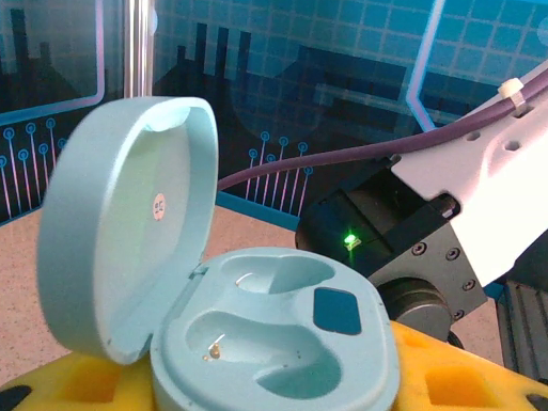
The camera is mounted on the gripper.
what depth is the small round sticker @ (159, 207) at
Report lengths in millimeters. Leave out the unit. 84
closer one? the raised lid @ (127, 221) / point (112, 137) point (112, 137)
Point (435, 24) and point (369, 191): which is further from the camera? point (435, 24)
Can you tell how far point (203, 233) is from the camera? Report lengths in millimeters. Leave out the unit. 100
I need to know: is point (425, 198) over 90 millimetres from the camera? Yes.
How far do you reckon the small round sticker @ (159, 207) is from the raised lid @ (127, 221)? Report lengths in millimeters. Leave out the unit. 14
